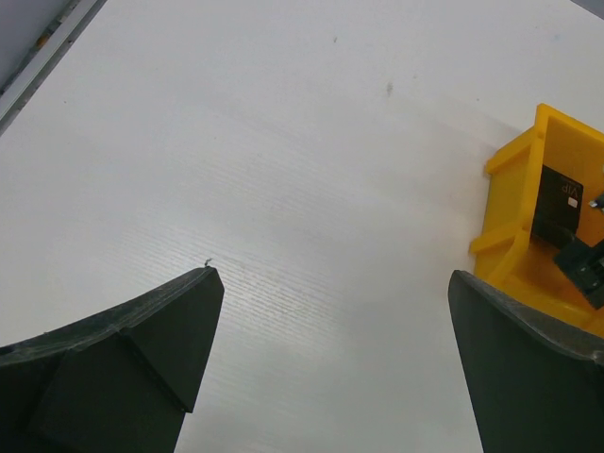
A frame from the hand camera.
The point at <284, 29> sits 16.0 in from the camera.
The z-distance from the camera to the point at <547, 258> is 15.1 in.
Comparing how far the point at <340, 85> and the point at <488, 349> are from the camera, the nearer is the point at <488, 349>.
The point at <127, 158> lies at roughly 13.5 in from the camera.
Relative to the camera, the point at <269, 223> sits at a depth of 13.7 in.
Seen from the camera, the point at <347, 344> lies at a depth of 12.9 in.
